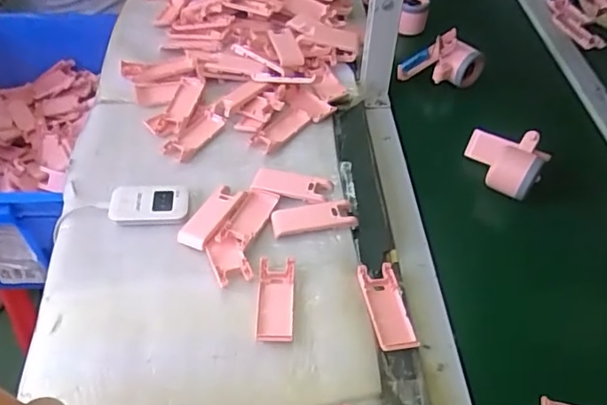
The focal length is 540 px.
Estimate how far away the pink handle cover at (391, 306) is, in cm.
58.8
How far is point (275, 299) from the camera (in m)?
0.581
